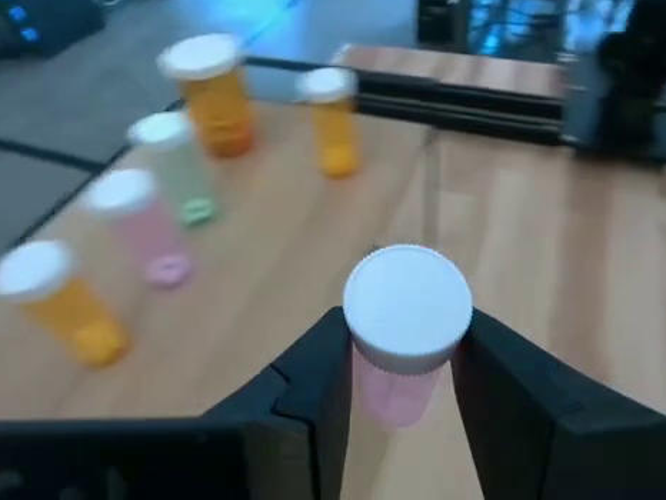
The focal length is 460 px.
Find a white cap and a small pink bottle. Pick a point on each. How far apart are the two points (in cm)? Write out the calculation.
White cap: at (406, 299), depth ≈ 9.3 cm
Small pink bottle: at (120, 195), depth ≈ 20.2 cm
Difference in the image plane ≈ 11.8 cm
Depth difference = 20.2 - 9.3 = 10.9 cm
Distance = √(difference in the image plane² + depth difference²) = √(11.8² + 10.9²) = 16.1 cm
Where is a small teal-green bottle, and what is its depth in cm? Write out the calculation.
Position in the image: (162, 136)
Edges: (151, 114), (204, 220)
Size in pixels = √((204 - 151)² + (220 - 114)²) = 119 px
True size ≈ 6.5 cm
Depth = focal length × true size / size in pixels = 460 × 6.5 / 119 = 25.1 cm
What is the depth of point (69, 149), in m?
2.045
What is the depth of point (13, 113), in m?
2.299
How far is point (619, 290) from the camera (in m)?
0.394
